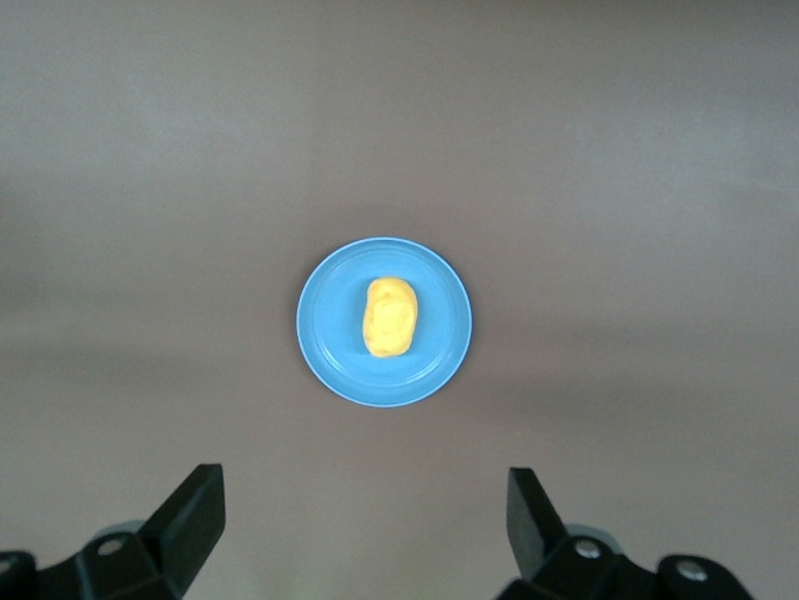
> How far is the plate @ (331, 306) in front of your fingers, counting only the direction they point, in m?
Around 0.400m.
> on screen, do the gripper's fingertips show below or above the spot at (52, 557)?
Above.
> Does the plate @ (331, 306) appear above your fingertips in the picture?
Yes.
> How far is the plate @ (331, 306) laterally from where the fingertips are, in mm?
Left: 68mm.
